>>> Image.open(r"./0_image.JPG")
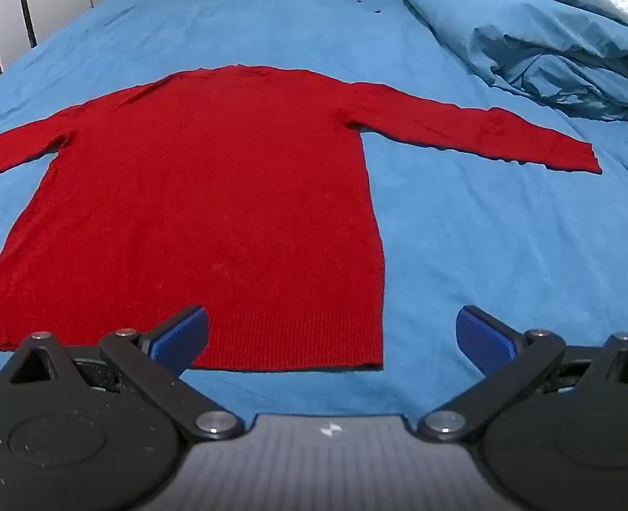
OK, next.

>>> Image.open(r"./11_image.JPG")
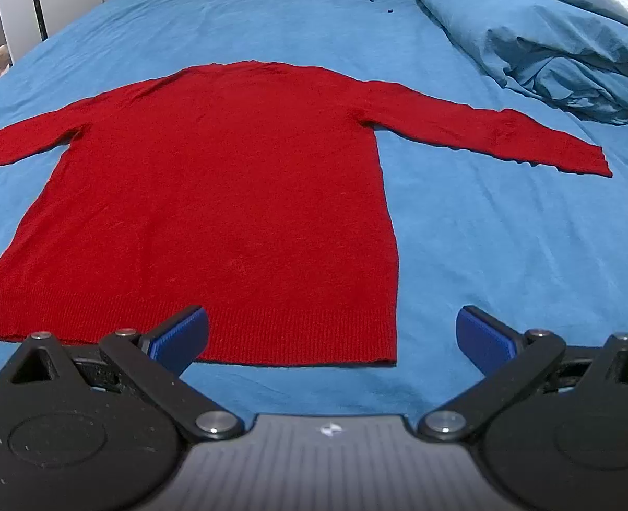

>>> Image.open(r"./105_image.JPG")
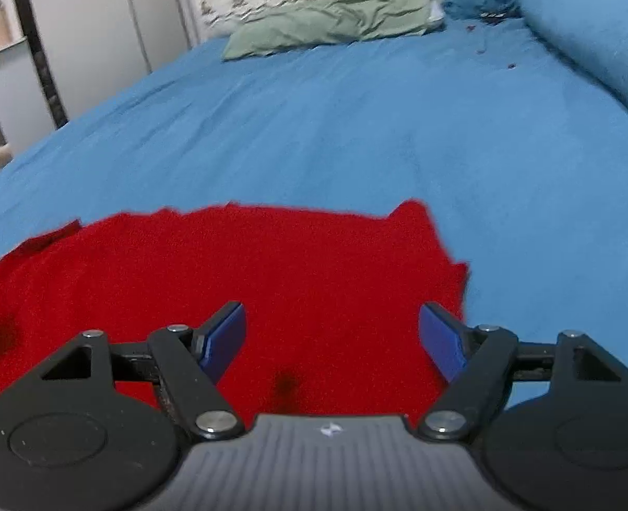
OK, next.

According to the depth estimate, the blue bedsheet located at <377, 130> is forty-seven centimetres from the camera.
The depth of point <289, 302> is twenty-five centimetres.
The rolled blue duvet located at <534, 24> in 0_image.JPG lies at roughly fifty-five centimetres from the camera.
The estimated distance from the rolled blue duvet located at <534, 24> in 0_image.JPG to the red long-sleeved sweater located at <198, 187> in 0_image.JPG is sixty-six centimetres.
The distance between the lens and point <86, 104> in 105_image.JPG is one hundred seventeen centimetres.
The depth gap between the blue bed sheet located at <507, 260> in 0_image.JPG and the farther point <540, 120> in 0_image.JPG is nineteen centimetres.
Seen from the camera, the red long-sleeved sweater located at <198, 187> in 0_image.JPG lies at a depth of forty-seven centimetres.
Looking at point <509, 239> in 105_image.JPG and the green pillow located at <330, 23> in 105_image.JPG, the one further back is the green pillow located at <330, 23> in 105_image.JPG.
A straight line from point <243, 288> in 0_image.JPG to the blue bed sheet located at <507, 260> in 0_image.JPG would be twenty-nine centimetres long.
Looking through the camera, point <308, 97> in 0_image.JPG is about sixty-two centimetres away.
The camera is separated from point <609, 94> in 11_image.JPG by fifty-six centimetres.
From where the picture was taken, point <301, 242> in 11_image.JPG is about forty-one centimetres away.
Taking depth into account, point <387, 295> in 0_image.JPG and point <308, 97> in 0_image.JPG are forty-one centimetres apart.
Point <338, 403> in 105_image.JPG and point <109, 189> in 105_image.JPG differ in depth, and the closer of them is point <338, 403> in 105_image.JPG.
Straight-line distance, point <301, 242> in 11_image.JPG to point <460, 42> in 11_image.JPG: sixty-eight centimetres.
